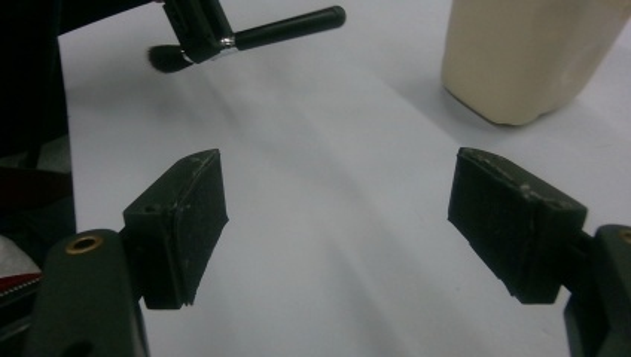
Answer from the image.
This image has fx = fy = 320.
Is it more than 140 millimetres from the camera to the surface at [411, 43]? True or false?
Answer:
True.
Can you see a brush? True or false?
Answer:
True.
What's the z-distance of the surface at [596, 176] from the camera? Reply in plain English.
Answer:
198 millimetres.
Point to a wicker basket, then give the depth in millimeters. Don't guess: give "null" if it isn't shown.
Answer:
null
